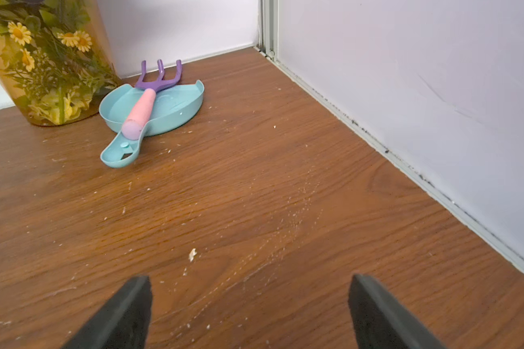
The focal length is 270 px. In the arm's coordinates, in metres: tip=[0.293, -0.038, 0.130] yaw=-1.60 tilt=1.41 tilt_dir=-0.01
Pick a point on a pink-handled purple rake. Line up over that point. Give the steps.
Pink-handled purple rake: pixel (147, 105)
Spot straight below the gripper: below the picture
Error right in the picture ≈ -0.138 m
Error up in the picture ≈ 0.281 m
Picture right, in the arm's axes = (cos(yaw), sin(yaw)) = (cos(-1.60), sin(-1.60)) = (-0.029, -1.000)
Picture up, in the arm's axes = (-sin(yaw), cos(yaw)) = (1.000, -0.029)
Move = error right × picture right + error up × picture up = -0.138 × (-0.029, -1.000) + 0.281 × (1.000, -0.029) = (0.285, 0.130) m
New position = tip + move = (0.293, -0.038) + (0.285, 0.130) = (0.578, 0.092) m
Distance to move = √(0.285² + 0.130²) = 0.313 m
Lined up before the move (within 0.02 m)? 0.313 ≥ 0.02, so no
